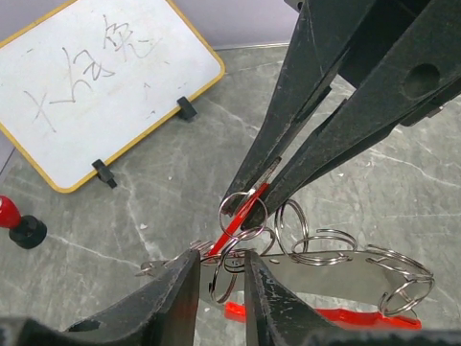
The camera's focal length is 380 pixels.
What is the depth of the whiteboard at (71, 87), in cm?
53.6
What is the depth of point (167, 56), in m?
0.539
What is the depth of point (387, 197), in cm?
42.5
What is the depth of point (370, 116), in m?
0.107
